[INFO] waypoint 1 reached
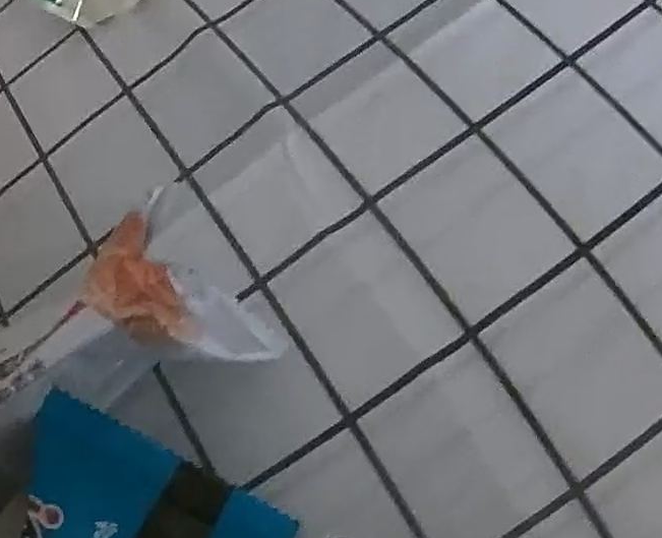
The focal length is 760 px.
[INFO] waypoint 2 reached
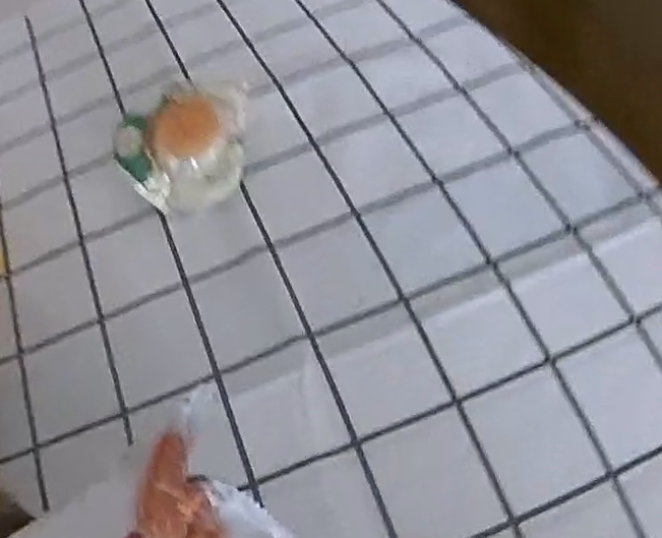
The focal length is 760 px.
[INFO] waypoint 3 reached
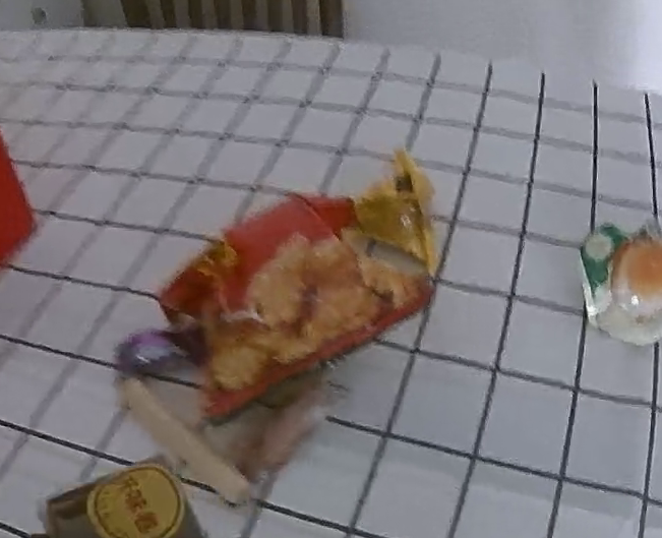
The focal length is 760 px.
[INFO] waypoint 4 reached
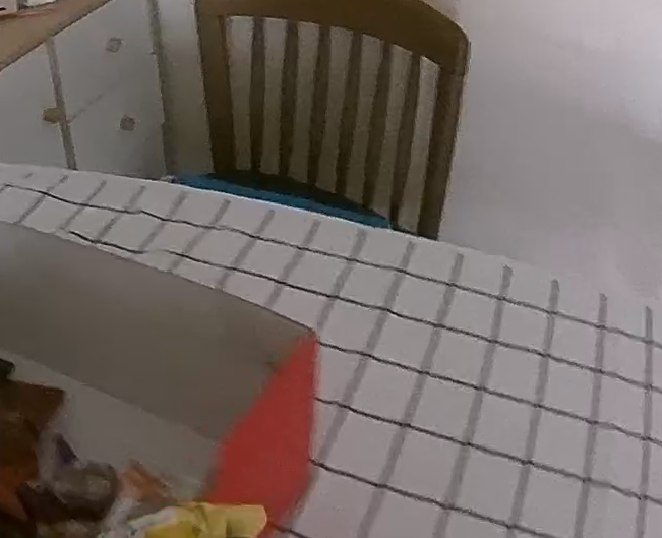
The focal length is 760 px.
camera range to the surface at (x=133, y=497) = 30.8 cm
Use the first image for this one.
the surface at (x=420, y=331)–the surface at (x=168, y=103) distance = 11.3 cm
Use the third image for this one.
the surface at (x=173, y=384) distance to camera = 32.5 cm
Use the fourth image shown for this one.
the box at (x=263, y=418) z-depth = 30.0 cm
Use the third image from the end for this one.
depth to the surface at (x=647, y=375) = 24.8 cm
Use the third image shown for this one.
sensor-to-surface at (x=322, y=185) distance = 42.4 cm
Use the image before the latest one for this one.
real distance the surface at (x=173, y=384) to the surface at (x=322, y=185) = 15.3 cm
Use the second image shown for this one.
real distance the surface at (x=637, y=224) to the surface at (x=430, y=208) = 8.5 cm
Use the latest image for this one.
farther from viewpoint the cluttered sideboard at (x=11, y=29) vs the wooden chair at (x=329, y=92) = The wooden chair
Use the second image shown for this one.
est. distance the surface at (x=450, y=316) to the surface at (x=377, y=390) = 3.9 cm
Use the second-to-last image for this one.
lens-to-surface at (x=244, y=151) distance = 45.1 cm
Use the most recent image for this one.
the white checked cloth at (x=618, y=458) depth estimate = 41.8 cm
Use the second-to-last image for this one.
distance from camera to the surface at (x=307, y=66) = 52.4 cm
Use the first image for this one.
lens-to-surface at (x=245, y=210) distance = 21.6 cm
